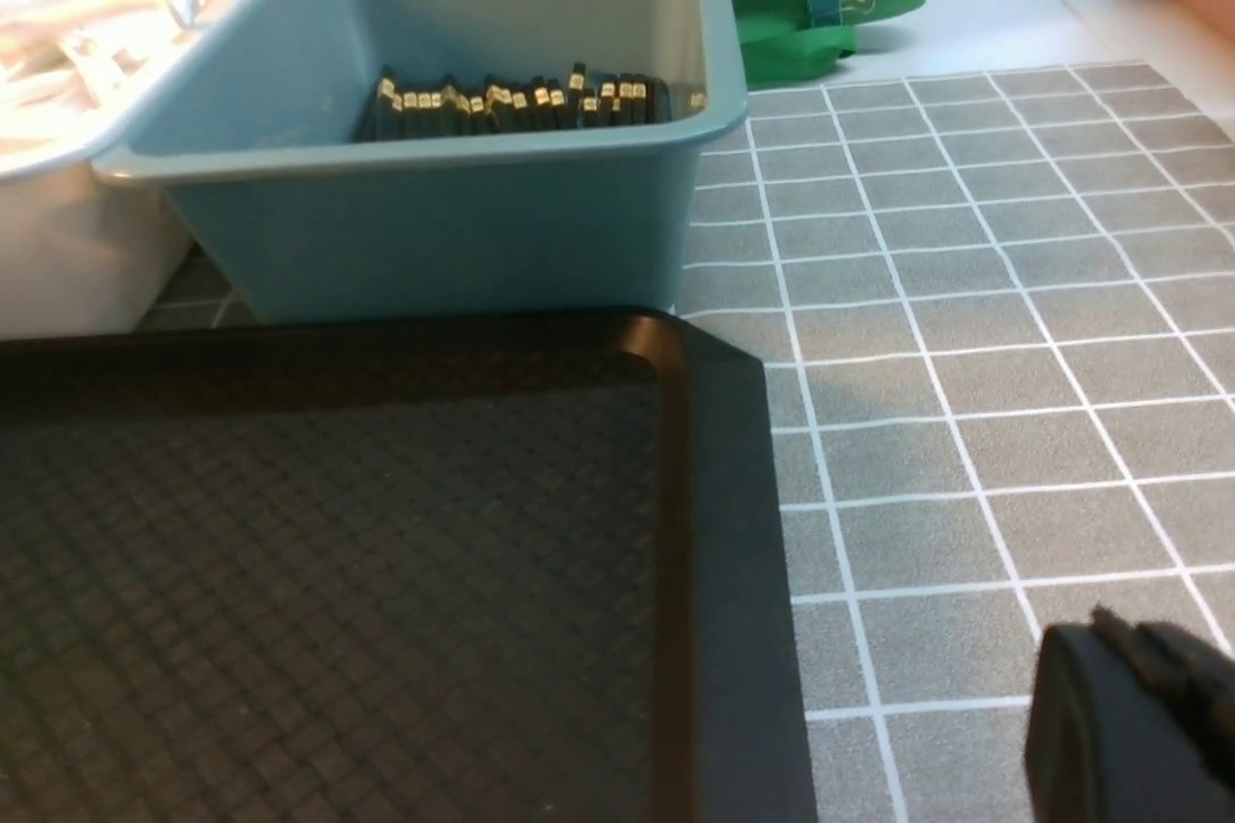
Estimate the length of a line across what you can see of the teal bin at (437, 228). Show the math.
Actual size ≈ 20.3 cm
Edges: (95, 161), (696, 161)
Apparent size = 696 - 95 = 601 px
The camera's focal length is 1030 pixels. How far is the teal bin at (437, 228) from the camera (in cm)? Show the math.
Depth = focal length × actual size / apparent size = 1030 × 20.3 / 601 = 34.8 cm
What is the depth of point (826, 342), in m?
0.417
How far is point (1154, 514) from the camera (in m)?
0.336
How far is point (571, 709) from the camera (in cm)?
28.1
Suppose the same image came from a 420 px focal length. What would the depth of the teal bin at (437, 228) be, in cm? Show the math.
Depth = focal length × actual size / apparent size = 420 × 20.3 / 601 = 14.2 cm
